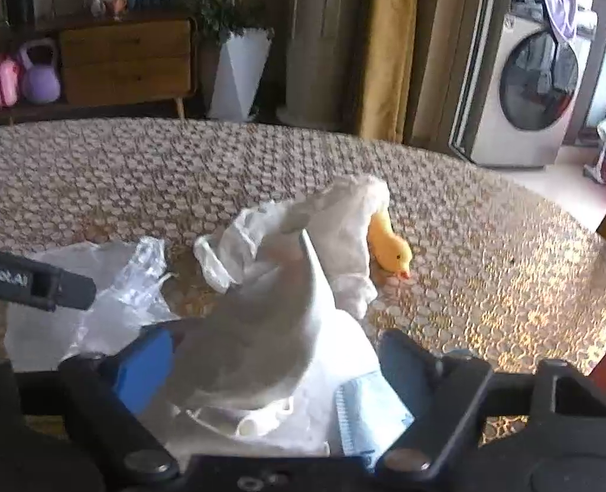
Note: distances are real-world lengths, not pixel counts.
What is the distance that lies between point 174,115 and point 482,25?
123.5 centimetres

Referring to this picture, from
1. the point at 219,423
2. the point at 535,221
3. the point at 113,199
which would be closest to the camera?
the point at 219,423

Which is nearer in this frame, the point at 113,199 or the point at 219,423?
the point at 219,423

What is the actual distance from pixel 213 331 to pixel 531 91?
73.88 inches

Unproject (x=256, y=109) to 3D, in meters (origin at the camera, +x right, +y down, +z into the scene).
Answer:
(-0.195, -0.587, 1.827)

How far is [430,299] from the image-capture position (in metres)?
0.37

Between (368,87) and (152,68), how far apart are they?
0.80 meters

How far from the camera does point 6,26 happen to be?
4.402 ft

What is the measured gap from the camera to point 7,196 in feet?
1.37

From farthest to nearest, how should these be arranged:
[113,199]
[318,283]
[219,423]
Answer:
[113,199] → [318,283] → [219,423]

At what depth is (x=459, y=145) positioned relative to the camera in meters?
1.71

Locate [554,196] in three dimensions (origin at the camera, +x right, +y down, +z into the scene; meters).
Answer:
(1.127, -0.209, 1.727)

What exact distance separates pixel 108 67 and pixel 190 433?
5.229 feet

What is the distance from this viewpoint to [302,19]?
1.53 metres

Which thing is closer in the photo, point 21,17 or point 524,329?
point 524,329

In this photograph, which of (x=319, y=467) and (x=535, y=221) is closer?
(x=319, y=467)

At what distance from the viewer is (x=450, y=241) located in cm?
43.6

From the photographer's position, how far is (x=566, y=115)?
68.60 inches

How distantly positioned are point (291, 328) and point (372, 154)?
433 millimetres

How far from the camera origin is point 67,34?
1.28m

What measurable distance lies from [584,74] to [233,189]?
2048mm

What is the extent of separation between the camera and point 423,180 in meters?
0.53

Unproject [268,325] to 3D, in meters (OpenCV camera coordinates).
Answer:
(-0.014, 0.034, 0.186)
